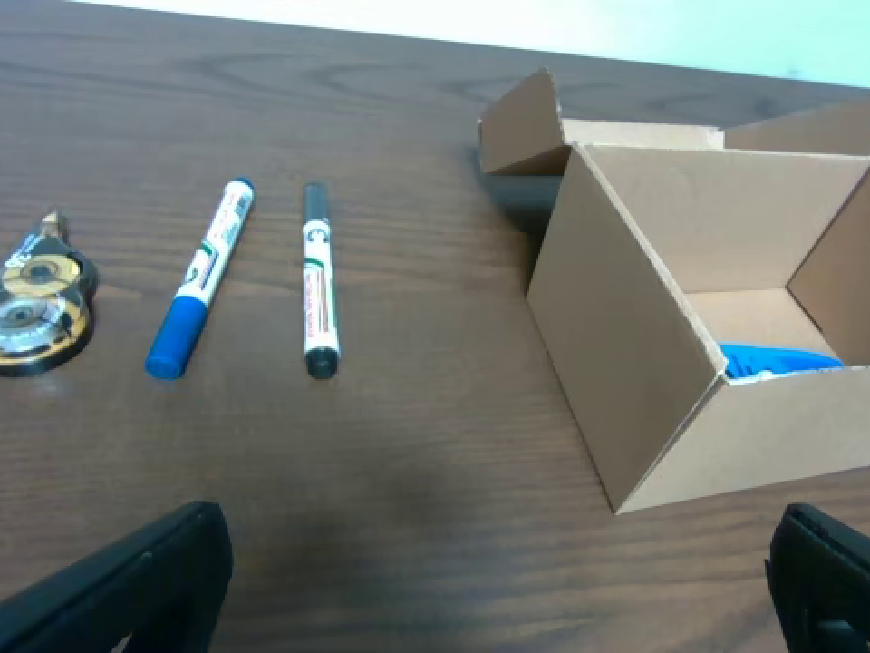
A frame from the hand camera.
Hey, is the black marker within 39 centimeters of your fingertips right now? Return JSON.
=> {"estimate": true}
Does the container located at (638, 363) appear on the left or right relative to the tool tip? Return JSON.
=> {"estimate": "right"}
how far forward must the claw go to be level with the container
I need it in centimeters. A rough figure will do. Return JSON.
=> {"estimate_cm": 13}
